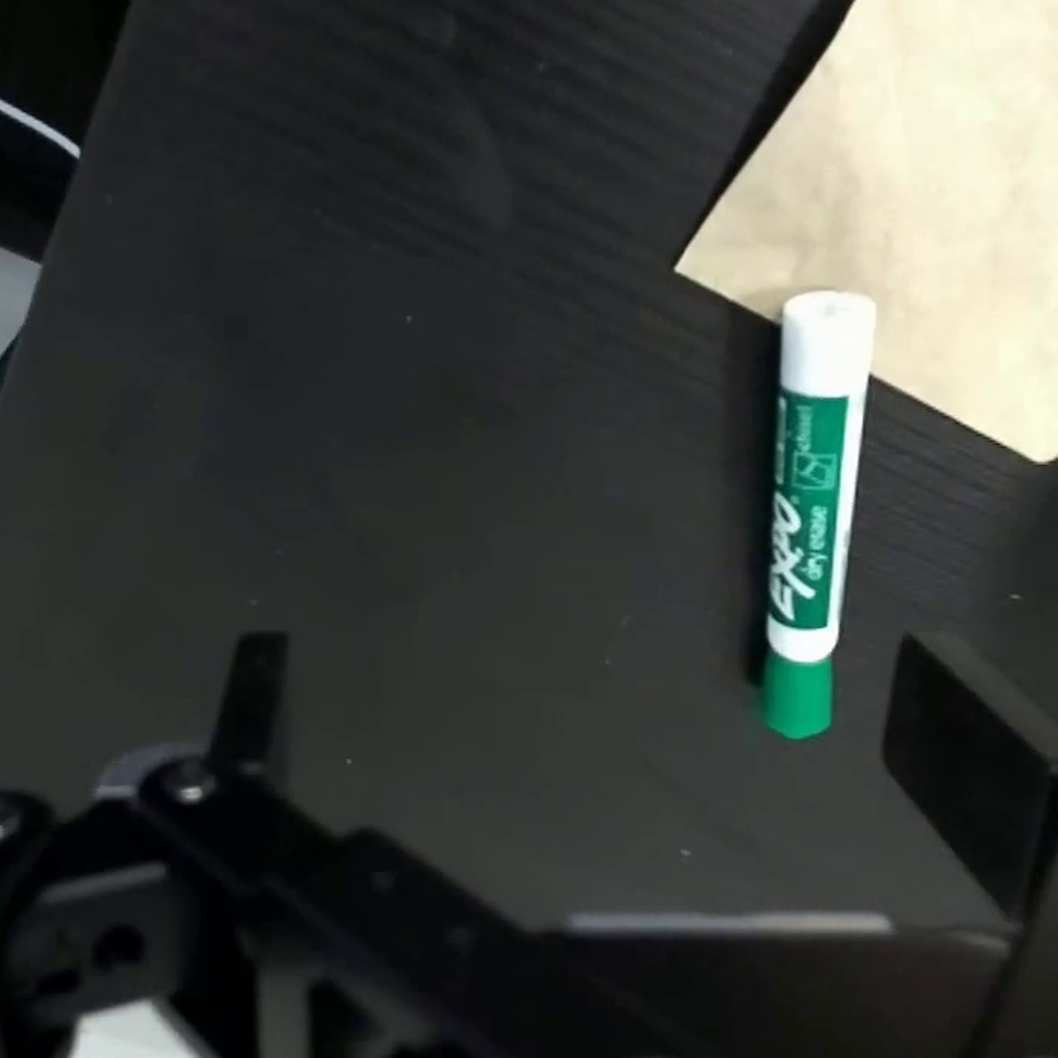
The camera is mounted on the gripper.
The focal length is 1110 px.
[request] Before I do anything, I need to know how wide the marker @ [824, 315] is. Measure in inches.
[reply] about 0.7in
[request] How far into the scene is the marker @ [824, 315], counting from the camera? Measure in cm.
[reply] about 23.5cm
